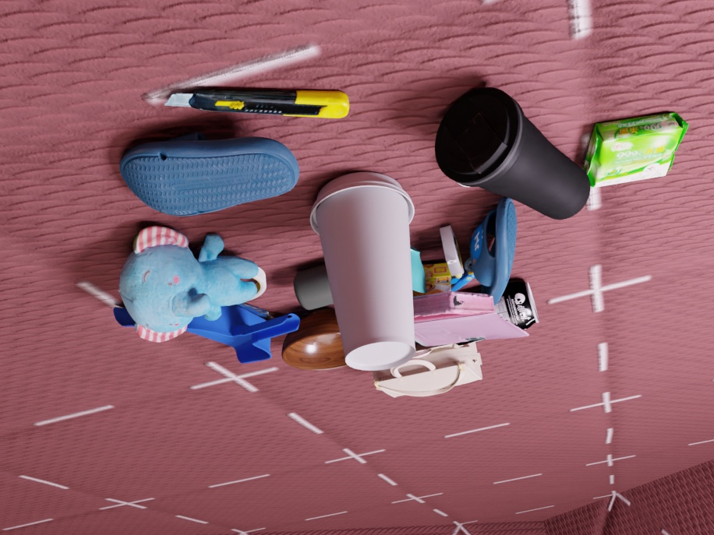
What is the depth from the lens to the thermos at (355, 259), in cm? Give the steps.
Edge pixels: (361, 172), (363, 370)
True span across the view ≈ 24.1 cm
Span in the image = √((363 - 361)² + (370 - 172)²) = 198 px
Focal length ≈ 720 px
Depth = focal length × true span / span in the image = 720 × 24.1 / 198 = 87.6 cm
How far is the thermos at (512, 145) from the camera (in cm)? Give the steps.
Edge pixels: (437, 130), (590, 188)
True span across the view ≈ 18.9 cm
Span in the image = √((590 - 437)² + (188 - 130)²) = 164 px
Depth = focal length × true span / span in the image = 720 × 18.9 / 164 = 83.0 cm
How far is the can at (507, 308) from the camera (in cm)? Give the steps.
Edge pixels: (472, 286), (532, 326)
True span across the view ≈ 11.9 cm
Span in the image = √((532 - 472)² + (326 - 286)²) = 72 px
Depth = focal length × true span / span in the image = 720 × 11.9 / 72 = 119.0 cm
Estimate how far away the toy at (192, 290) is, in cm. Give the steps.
Edge pixels: (119, 283), (266, 283)
True span across the view ≈ 19.6 cm
Span in the image = 266 - 119 = 147 px
Depth = focal length × true span / span in the image = 720 × 19.6 / 147 = 96.0 cm
